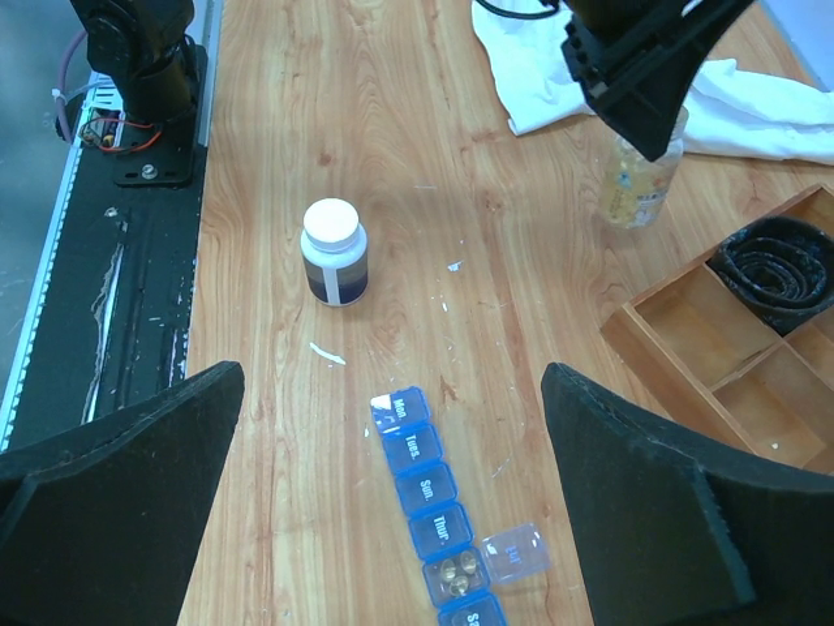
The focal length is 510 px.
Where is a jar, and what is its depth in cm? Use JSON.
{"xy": [635, 183], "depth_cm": 39.4}
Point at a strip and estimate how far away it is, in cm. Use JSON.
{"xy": [416, 447], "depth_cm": 35.5}
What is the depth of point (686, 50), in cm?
29.2
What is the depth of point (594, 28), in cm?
29.4
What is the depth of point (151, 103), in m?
0.471
